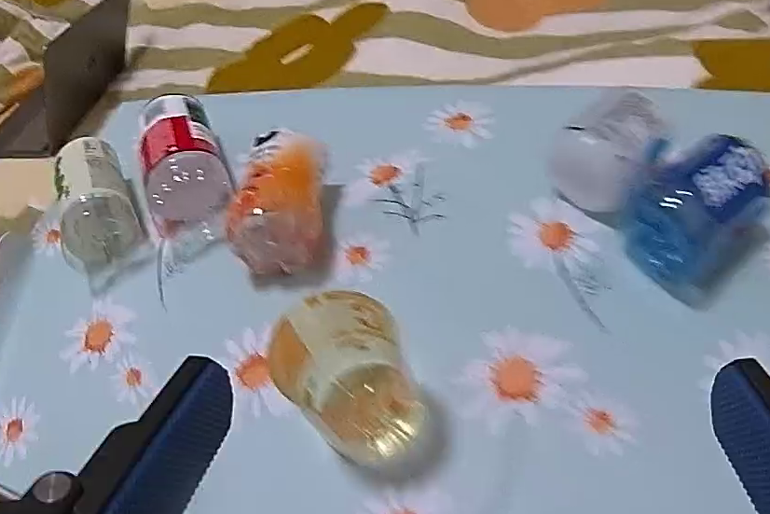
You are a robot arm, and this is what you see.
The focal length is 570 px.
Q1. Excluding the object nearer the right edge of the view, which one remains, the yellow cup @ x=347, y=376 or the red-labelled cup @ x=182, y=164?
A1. the red-labelled cup

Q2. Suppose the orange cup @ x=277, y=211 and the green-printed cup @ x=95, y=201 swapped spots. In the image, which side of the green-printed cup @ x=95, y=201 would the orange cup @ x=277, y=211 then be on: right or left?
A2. left

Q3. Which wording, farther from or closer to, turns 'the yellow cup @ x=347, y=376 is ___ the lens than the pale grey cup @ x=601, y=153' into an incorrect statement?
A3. farther from

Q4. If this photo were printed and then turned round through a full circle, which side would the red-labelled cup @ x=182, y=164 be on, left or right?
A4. left

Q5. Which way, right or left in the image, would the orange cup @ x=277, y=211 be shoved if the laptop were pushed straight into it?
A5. right

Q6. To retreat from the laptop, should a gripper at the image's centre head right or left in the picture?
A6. right

